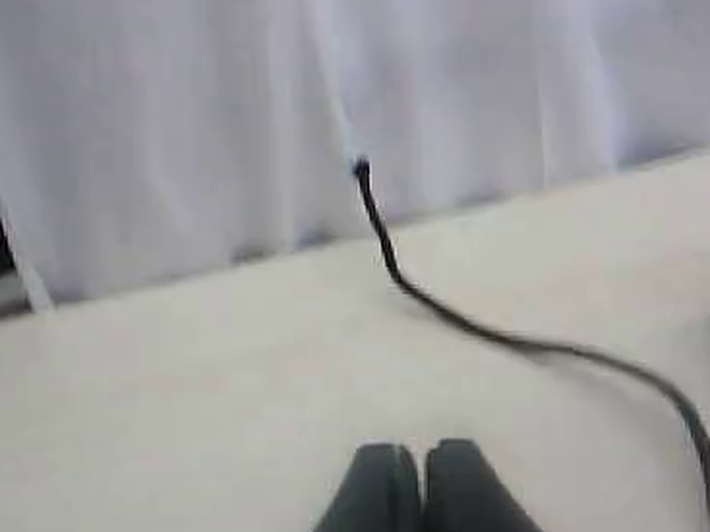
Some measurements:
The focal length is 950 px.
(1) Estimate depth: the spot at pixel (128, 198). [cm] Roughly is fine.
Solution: Around 65 centimeters
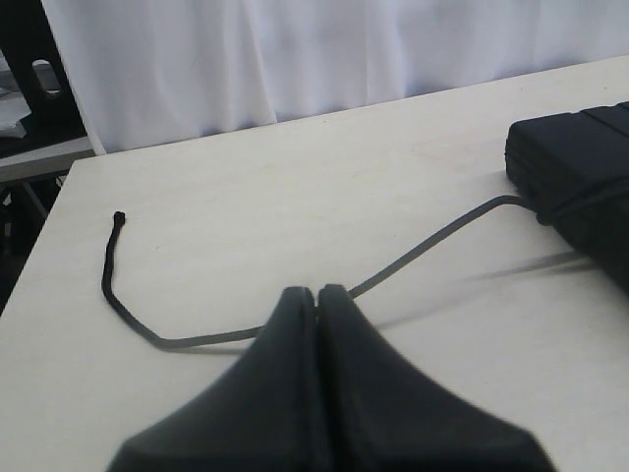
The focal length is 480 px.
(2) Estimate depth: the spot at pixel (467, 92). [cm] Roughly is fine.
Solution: Around 68 centimeters
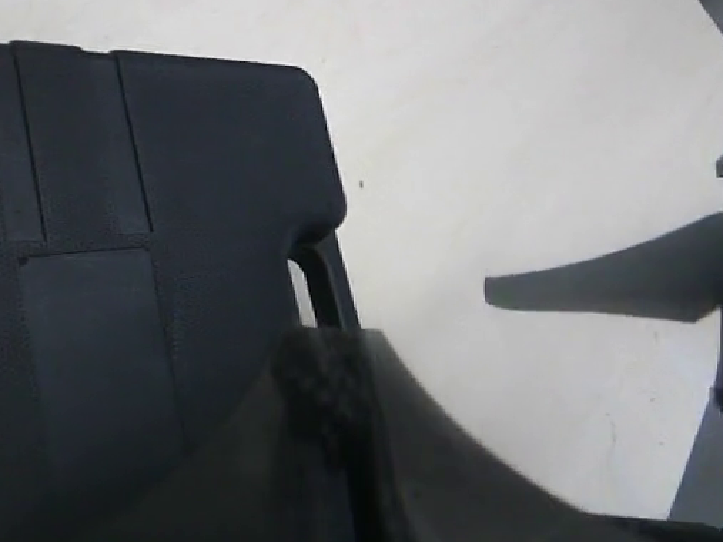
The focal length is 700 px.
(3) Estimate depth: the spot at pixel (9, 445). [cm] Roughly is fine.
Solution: Around 22 centimeters
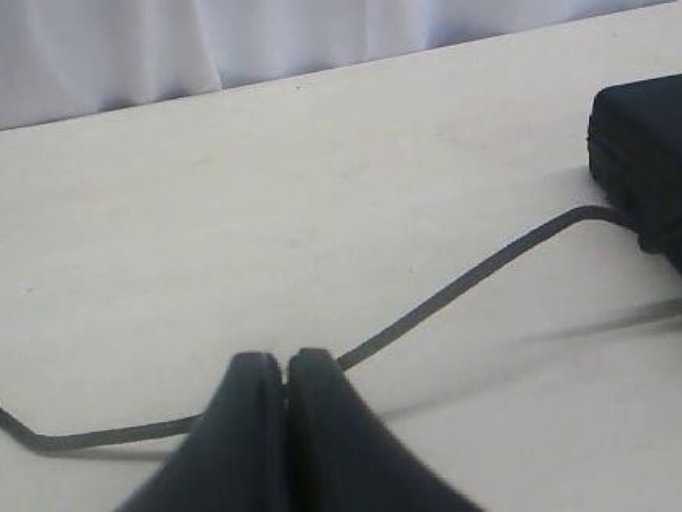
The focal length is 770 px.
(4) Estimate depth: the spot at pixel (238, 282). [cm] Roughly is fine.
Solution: Around 43 centimeters
